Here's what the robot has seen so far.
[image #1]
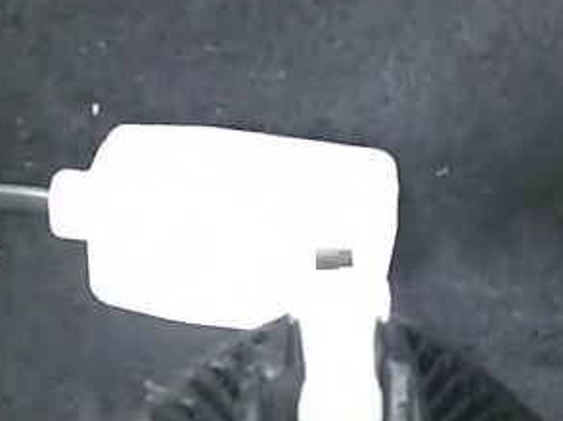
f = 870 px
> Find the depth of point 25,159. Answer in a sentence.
I'd say 157 mm.
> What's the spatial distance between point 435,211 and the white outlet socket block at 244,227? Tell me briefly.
Around 35 mm, point to point.
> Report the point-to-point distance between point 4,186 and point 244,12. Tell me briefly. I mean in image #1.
roughly 56 mm
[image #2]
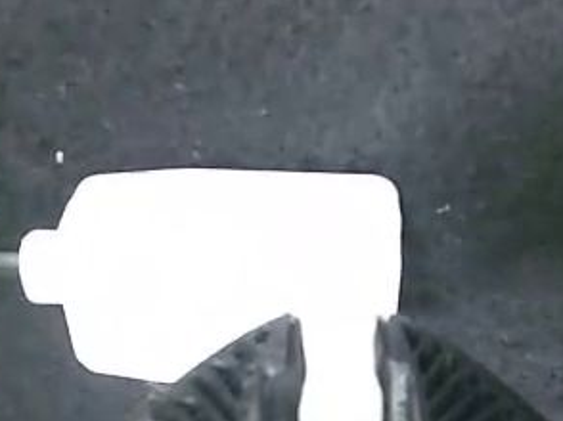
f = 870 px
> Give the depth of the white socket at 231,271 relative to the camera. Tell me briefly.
About 137 mm.
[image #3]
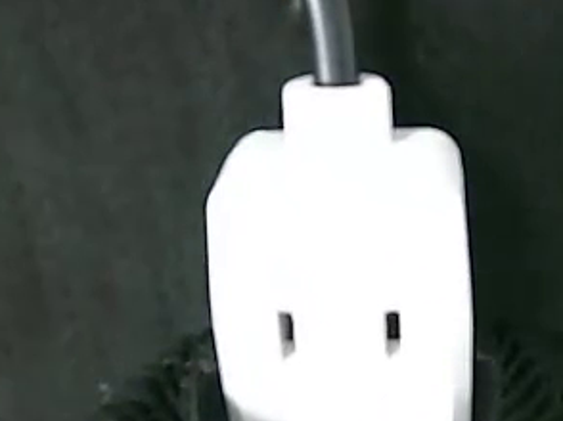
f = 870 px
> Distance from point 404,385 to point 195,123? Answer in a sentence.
I get 43 mm.
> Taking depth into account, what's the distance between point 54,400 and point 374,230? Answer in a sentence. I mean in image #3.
I'd say 65 mm.
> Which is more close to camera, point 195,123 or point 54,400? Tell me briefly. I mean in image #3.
Should be point 195,123.
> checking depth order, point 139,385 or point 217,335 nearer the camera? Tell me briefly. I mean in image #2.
Closer: point 217,335
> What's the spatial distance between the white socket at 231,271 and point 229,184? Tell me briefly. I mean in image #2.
Around 14 mm, point to point.
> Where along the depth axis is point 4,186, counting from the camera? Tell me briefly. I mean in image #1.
Close to 161 mm.
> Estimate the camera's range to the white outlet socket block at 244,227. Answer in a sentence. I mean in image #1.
Its depth is about 141 mm.
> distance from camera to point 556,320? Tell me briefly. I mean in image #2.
Depth: 143 mm.
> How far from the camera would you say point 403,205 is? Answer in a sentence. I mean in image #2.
It's roughly 134 mm from the lens.
